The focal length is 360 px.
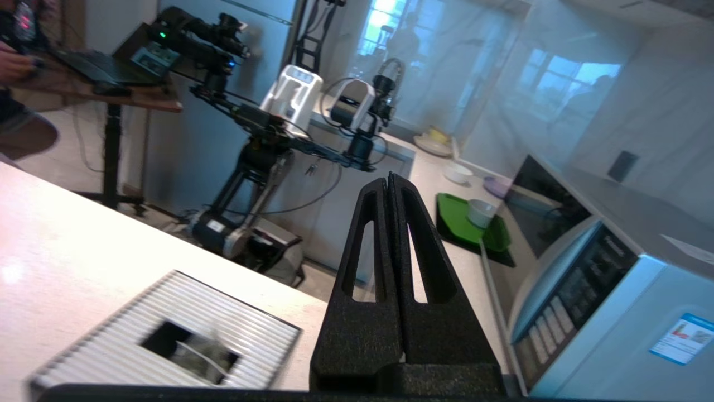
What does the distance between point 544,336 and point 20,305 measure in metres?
0.660

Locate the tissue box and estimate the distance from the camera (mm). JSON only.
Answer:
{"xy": [167, 337], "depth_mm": 267}

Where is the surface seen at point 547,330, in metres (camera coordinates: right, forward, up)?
(0.264, 0.502, -0.184)

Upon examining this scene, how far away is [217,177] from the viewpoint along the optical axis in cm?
170.4

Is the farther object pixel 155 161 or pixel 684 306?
pixel 155 161

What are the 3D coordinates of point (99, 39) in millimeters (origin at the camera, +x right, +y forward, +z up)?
(-1921, 2598, 1180)

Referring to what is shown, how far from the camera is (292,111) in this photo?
1255 mm

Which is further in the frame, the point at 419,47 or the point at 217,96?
the point at 419,47

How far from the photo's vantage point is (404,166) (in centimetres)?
157.3

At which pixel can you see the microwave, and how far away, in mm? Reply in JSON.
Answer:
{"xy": [602, 291], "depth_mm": 433}

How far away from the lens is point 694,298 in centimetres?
40.5

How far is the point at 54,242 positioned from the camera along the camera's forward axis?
1.634 feet

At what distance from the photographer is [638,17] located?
3.915 feet

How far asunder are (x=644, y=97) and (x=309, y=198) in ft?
4.413

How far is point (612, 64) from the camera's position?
1.332m

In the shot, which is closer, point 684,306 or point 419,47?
point 684,306

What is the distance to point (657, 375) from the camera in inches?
17.38

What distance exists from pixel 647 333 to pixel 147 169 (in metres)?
1.980

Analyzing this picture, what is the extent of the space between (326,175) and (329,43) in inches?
28.58
